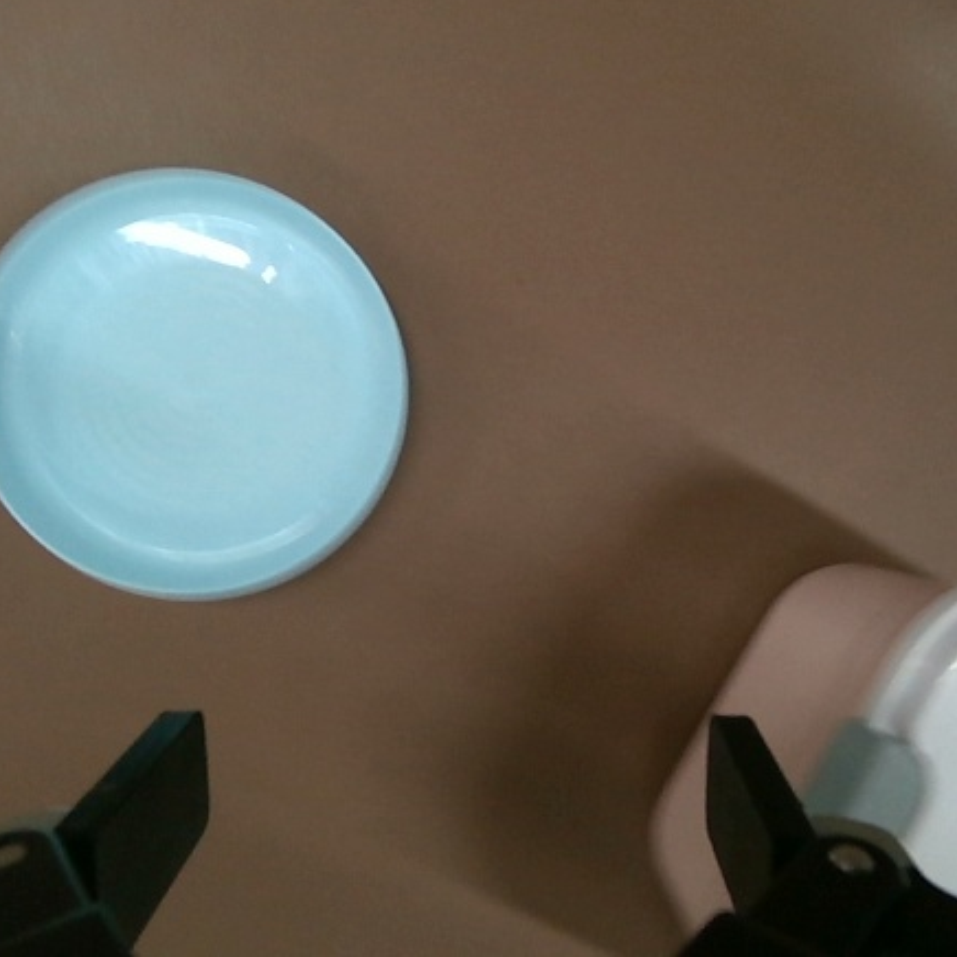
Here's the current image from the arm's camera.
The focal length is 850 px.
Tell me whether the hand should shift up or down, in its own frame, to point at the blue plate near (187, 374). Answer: Up
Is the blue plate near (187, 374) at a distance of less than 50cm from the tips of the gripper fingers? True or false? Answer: True
